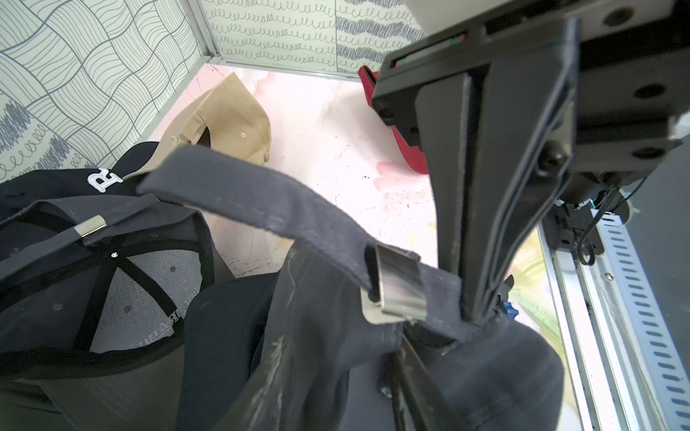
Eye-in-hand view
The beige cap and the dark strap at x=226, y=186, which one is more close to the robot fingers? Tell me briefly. It would be the dark strap.
